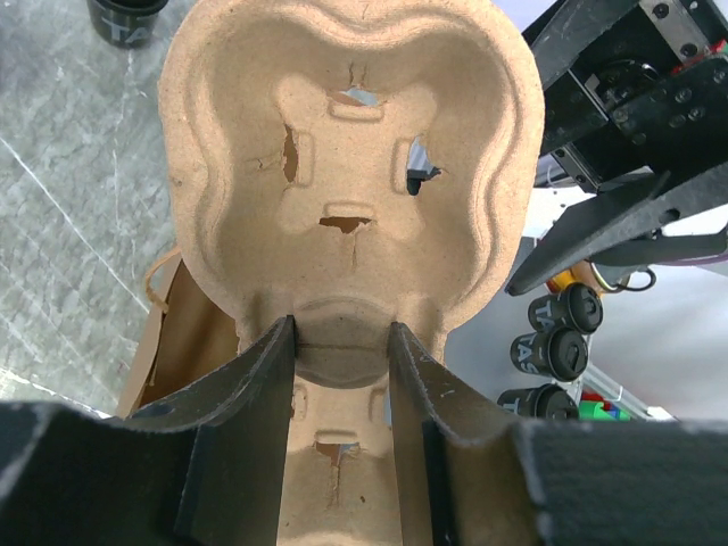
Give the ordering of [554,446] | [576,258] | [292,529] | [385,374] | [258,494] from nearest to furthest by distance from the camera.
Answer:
[554,446] → [258,494] → [385,374] → [292,529] → [576,258]

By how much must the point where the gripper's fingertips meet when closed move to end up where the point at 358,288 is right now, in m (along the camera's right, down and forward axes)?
(0.005, -0.013, 0.002)

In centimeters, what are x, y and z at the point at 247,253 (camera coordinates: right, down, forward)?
(-3.8, -0.8, 14.8)

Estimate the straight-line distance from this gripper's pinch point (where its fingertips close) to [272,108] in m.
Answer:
0.078

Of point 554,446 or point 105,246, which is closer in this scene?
point 554,446

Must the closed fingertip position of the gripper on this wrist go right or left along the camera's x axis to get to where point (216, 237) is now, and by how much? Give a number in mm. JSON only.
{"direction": "left", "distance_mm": 38}

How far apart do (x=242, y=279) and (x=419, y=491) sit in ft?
0.313

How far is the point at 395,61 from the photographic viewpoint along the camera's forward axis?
5.13 inches

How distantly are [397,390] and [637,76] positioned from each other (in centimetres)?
19.6

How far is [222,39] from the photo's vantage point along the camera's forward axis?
0.386ft

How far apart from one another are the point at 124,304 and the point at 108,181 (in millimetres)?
142

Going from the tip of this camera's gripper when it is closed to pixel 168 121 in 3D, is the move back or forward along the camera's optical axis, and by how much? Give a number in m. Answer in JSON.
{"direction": "back", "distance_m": 0.028}

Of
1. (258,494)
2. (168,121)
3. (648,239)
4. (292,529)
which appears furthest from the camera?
(648,239)

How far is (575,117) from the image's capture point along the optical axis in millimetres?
224

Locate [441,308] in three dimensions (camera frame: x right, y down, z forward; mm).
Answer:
(26, 11, 145)

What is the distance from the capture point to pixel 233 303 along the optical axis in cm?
14.2

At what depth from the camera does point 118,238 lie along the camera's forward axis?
499 millimetres

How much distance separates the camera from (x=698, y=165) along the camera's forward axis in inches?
7.79

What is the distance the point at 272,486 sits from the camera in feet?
0.337

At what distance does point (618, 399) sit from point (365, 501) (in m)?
0.847

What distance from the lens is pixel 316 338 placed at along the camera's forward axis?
150 mm

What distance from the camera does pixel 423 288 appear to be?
15.2 centimetres

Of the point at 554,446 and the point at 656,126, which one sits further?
the point at 656,126

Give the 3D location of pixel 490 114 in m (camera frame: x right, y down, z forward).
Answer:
(0.037, -0.047, 0.128)

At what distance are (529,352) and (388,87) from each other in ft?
2.178

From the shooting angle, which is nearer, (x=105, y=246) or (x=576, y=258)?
(x=576, y=258)

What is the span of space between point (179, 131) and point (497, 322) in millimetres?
719
